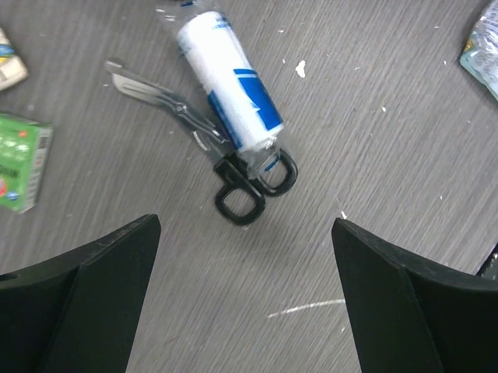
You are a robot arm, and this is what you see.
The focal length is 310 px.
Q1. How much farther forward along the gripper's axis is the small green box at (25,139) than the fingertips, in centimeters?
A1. About 6.3 centimeters, forward only.

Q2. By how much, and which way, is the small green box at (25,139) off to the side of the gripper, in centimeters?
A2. It comes to 14.0 centimeters left.

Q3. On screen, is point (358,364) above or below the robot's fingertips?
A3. Point (358,364) appears below the robot's fingertips in the picture.

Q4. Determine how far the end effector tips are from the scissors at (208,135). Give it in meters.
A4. About 0.082 meters straight-line.

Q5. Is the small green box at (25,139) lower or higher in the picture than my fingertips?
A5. The small green box at (25,139) is higher in the picture.

